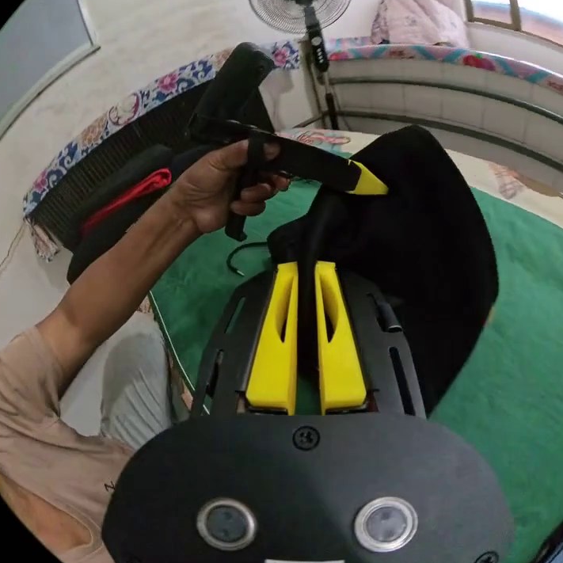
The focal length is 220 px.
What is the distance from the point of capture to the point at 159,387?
1.427 feet

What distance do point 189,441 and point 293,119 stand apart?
1.779 meters

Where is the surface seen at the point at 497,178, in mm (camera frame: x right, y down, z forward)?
(647, -310, 420)

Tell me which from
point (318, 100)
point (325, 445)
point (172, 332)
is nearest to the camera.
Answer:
point (325, 445)

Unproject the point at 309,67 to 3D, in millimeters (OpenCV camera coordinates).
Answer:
(141, -1523, 1139)

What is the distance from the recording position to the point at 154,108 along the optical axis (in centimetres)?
79.7

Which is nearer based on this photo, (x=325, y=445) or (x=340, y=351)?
(x=325, y=445)

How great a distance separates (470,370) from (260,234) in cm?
56.6

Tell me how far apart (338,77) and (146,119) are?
1165mm

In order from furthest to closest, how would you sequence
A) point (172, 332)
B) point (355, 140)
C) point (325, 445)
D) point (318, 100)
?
1. point (318, 100)
2. point (355, 140)
3. point (172, 332)
4. point (325, 445)

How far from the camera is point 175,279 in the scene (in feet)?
2.022

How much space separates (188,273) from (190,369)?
283 mm

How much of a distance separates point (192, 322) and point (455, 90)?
148.7cm

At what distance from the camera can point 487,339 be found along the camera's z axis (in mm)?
259

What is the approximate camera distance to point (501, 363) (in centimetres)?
22.8

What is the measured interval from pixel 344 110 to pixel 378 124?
281 mm

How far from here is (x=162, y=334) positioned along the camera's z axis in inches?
20.21

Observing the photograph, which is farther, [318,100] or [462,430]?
[318,100]

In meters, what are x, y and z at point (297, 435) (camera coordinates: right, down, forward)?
(0.003, 0.038, 0.048)

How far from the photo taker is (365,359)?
0.068 m

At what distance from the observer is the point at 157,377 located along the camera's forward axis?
1.456 feet

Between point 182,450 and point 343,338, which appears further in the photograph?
point 343,338

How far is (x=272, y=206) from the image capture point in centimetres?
66.6
